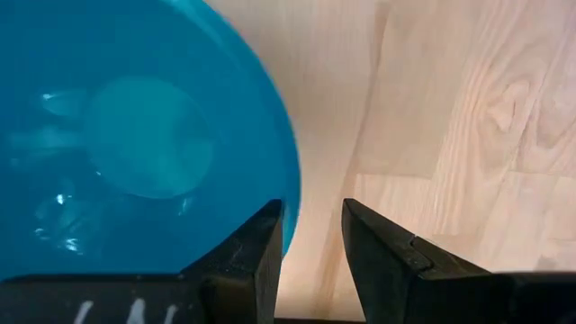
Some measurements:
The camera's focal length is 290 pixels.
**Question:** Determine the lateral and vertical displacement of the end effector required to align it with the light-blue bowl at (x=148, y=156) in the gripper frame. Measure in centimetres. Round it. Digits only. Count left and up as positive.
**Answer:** (+9, +0)

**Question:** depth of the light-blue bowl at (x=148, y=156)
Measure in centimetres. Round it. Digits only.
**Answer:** 17

